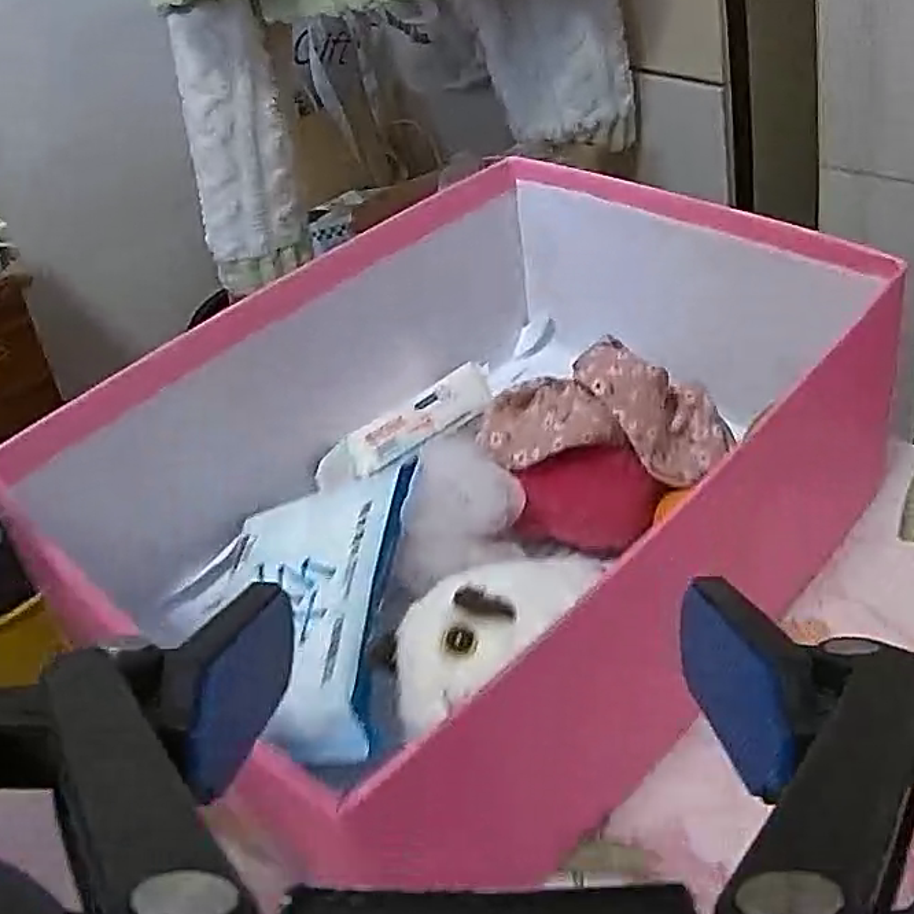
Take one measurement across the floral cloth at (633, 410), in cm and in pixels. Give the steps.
Actual size ≈ 9.2 cm
Edge pixels: (495, 397), (723, 420)
Size in pixels = √((723 − 495)² + (420 − 397)²) = 229 px
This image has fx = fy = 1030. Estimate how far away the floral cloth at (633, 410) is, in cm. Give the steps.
Distance = focal length × actual size / size in pixels = 1030 × 9.2 / 229 = 41.4 cm
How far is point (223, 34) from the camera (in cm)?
97.4
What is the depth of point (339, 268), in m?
0.42
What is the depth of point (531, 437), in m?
0.39
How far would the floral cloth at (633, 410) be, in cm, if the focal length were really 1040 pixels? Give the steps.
Distance = focal length × actual size / size in pixels = 1040 × 9.2 / 229 = 41.8 cm
